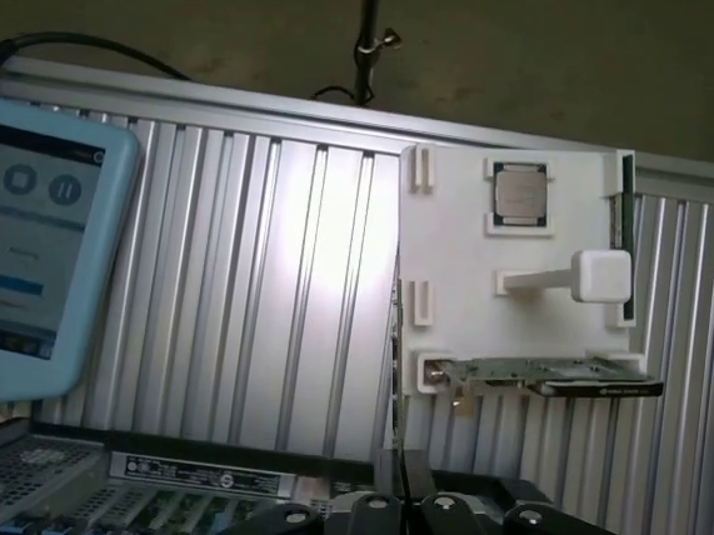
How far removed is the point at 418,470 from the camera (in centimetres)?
13.1

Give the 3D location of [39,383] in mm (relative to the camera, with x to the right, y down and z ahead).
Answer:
(-234, 85, 360)

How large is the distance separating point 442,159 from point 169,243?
238 millimetres

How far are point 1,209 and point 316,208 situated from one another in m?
0.24

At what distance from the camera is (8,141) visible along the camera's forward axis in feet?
1.24

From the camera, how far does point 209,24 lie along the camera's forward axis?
4.316ft

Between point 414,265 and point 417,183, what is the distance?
6.8 centimetres

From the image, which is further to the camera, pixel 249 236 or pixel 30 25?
pixel 30 25

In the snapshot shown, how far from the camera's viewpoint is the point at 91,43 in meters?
0.46

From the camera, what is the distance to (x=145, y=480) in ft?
1.24

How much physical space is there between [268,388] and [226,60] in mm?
1141

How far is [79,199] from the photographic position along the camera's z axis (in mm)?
376

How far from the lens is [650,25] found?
139.2 centimetres

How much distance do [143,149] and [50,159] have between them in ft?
0.22

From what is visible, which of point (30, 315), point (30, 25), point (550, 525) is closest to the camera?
point (550, 525)

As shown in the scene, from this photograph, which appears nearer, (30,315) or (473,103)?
(30,315)

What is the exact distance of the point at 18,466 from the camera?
1.078 feet

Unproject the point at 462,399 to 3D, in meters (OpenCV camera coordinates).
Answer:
(0.087, 0.110, 0.405)

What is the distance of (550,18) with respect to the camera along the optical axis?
1.38 meters

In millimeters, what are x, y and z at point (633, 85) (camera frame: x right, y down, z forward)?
(772, -509, 1364)

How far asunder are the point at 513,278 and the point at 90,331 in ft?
1.08

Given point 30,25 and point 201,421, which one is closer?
point 201,421

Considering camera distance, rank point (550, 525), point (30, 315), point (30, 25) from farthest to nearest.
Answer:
1. point (30, 25)
2. point (30, 315)
3. point (550, 525)
